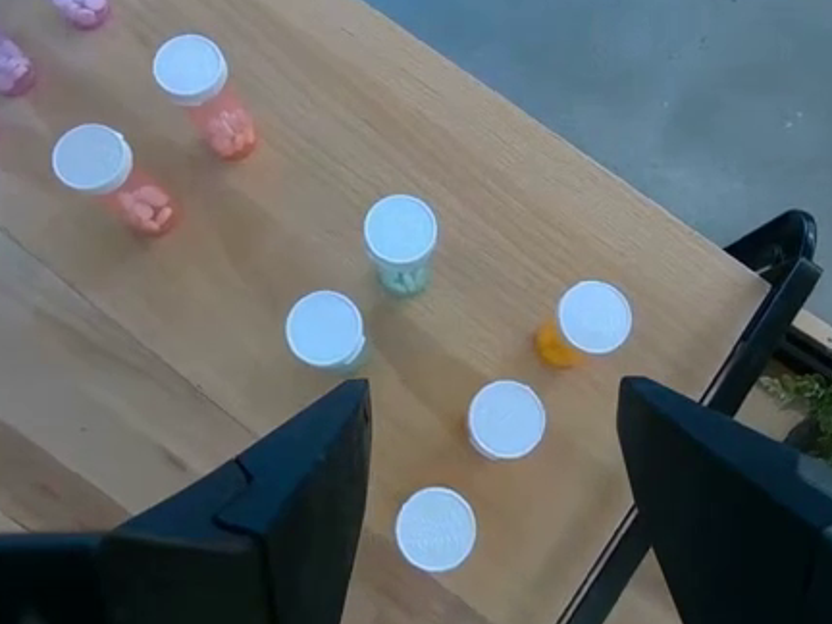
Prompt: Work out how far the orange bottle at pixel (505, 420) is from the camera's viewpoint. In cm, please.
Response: I'd say 21.3 centimetres.

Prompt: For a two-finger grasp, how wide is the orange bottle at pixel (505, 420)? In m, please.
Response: My estimate is 0.027 metres.

